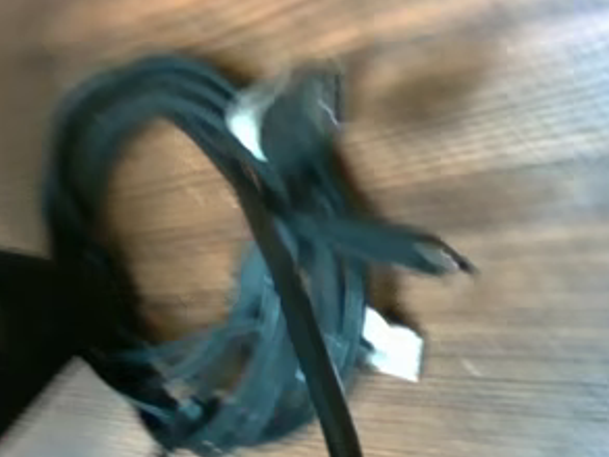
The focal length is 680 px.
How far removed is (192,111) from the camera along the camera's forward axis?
18.5 centimetres

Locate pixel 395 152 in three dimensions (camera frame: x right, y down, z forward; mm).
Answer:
(21, -17, 156)

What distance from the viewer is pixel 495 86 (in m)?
0.14

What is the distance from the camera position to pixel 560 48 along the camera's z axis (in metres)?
0.13

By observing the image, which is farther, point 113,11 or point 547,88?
point 113,11

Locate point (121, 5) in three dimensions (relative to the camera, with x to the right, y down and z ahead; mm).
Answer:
(-52, -63, 196)

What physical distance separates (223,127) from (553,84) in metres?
0.08

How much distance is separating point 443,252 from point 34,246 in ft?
0.55

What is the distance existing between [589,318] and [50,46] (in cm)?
17.9

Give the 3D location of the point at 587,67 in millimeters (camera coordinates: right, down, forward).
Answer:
(53, -30, 128)

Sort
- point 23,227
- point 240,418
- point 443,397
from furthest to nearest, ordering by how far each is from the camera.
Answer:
point 23,227, point 240,418, point 443,397

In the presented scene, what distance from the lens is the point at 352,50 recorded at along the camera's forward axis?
15.7cm

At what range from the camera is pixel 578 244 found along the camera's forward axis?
0.446ft

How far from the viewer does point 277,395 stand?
186 mm

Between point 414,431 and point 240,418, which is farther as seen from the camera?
point 240,418

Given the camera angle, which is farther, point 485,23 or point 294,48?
point 294,48

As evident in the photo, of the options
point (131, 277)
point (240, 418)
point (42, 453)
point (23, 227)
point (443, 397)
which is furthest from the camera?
point (42, 453)

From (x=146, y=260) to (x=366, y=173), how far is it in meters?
0.09

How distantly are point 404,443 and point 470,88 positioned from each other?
9.1 cm

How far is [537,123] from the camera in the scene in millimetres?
136

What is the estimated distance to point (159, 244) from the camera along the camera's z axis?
0.694 ft

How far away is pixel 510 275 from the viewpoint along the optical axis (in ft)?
0.48
